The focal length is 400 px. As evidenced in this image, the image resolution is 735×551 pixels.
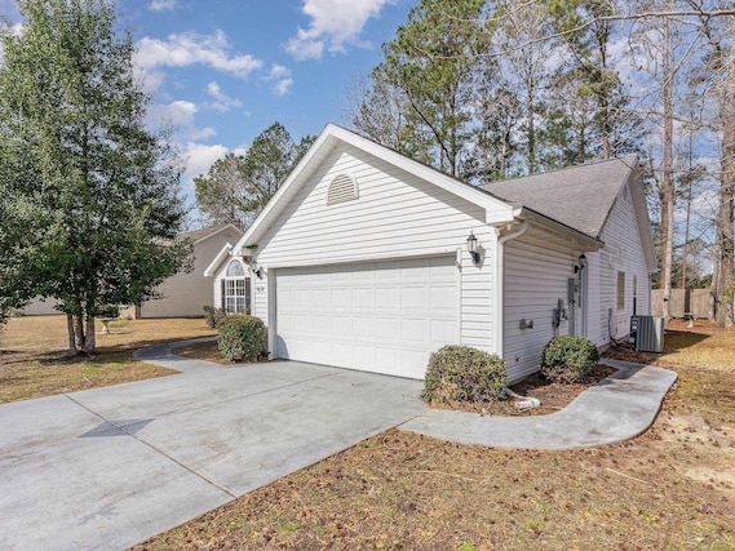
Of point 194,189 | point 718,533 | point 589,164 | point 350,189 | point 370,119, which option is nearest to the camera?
point 718,533

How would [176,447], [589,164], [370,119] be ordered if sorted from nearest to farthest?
[176,447]
[589,164]
[370,119]

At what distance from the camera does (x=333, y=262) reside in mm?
8483

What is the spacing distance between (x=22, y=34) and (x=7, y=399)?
9283 millimetres

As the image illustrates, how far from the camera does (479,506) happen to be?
3131mm

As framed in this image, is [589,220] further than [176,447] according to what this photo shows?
Yes

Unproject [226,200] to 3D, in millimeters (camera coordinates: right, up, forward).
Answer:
(-9528, 5100, 27307)

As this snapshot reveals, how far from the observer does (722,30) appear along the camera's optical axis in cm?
436

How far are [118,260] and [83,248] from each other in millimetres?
887

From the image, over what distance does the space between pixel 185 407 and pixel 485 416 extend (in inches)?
172

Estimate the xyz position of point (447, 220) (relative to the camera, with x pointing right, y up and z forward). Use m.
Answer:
(1.36, 0.94, 6.63)

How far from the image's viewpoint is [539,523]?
2.88m

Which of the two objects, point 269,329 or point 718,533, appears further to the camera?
point 269,329

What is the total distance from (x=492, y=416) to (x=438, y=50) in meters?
16.1

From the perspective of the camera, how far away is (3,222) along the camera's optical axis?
9.39m

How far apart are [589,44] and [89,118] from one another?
15.4 metres

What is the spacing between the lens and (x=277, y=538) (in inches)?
111

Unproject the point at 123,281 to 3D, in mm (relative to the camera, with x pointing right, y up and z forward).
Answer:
(-6858, -178, 11422)

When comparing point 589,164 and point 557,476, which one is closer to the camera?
point 557,476

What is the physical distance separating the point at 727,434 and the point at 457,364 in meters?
3.30

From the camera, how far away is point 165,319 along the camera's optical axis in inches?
922

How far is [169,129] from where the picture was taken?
12464mm

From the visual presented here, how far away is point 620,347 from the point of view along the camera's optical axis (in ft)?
37.2
